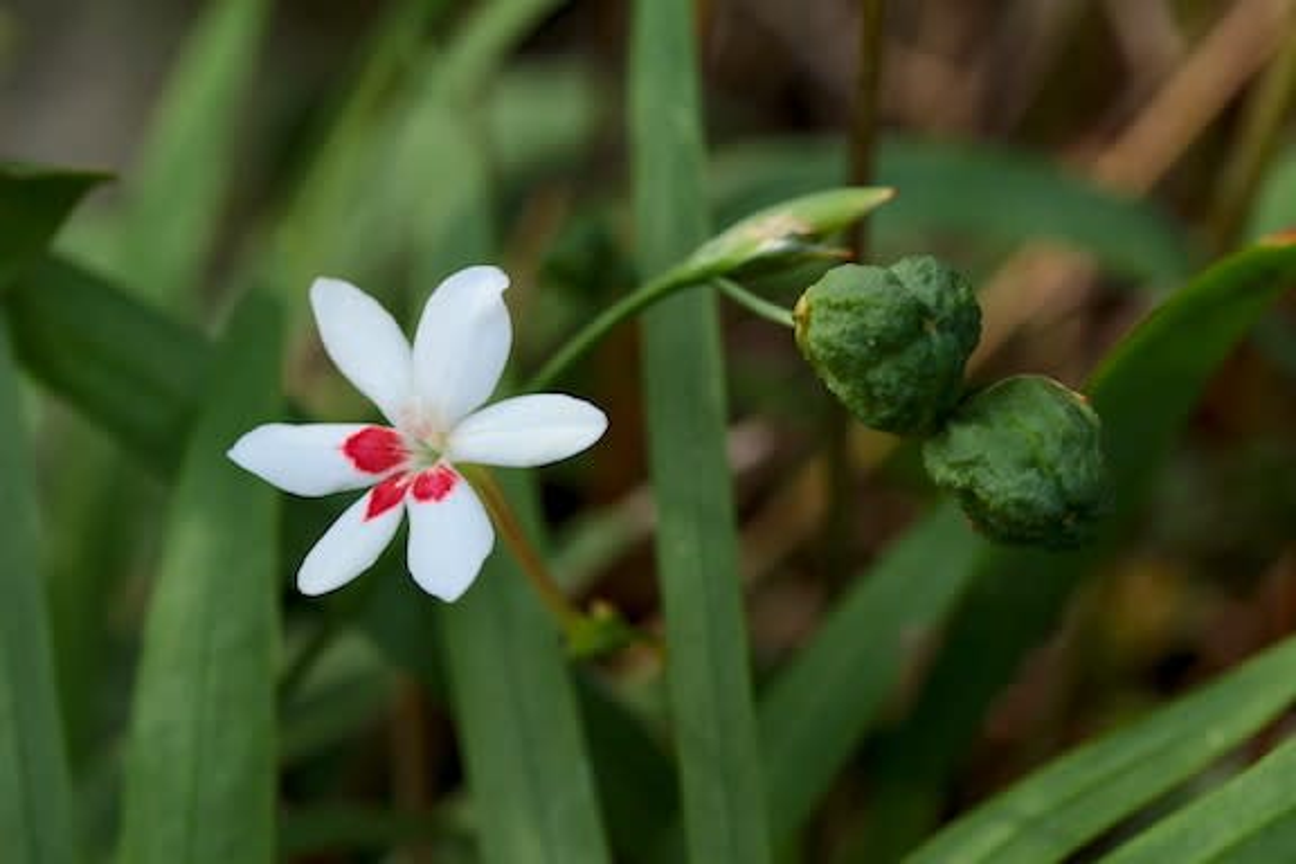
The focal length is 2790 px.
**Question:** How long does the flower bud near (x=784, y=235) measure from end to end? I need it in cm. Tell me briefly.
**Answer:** 1.6 cm or so.

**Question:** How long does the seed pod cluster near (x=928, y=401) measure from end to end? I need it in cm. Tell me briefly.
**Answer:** 2.4 cm or so.

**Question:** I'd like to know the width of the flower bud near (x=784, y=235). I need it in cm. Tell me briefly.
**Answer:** roughly 0.4 cm

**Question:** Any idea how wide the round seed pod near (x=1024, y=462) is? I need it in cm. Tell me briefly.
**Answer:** 1.1 cm

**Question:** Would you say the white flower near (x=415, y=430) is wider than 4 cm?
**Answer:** no

